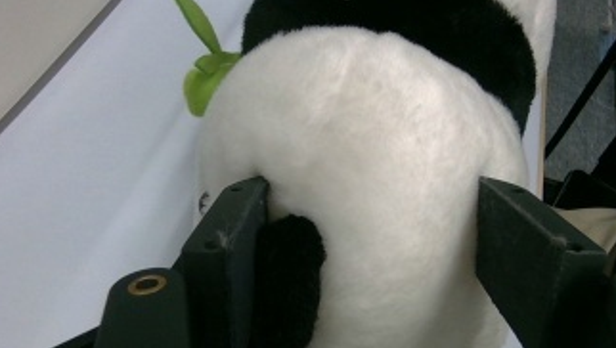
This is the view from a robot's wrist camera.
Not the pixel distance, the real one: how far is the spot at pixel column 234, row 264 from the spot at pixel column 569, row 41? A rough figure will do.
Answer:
about 158 cm
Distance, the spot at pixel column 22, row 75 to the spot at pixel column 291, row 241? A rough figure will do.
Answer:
about 24 cm
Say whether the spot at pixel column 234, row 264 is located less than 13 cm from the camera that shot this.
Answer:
yes
